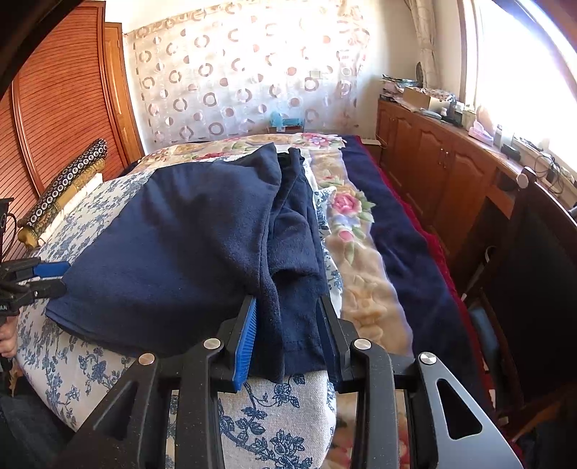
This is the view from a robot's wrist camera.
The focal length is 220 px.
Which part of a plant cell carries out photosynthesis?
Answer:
The chloroplast
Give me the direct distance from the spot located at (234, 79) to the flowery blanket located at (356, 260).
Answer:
6.4 ft.
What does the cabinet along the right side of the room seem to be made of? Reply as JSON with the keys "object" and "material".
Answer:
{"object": "cabinet", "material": "wood"}
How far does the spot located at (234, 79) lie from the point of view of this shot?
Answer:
5.3 ft.
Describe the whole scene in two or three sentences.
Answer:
A dark navy cloth lies loosely folded on a surface covered with layered floral fabrics, with black and blue gripper fingers reaching in from the near edge and another gripper at the left. Behind it hangs a pale curtain with a pattern of rings and squares. A reddish-brown wooden cabinet with a cluttered top stands along the right, below a bright window.
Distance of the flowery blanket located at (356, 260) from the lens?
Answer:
2.0 ft.
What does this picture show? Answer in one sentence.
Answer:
Robot-style grippers are positioned around a navy cloth spread on a surface covered in floral fabric, in a room with wooden furniture.
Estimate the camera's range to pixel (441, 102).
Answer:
3.6 ft.
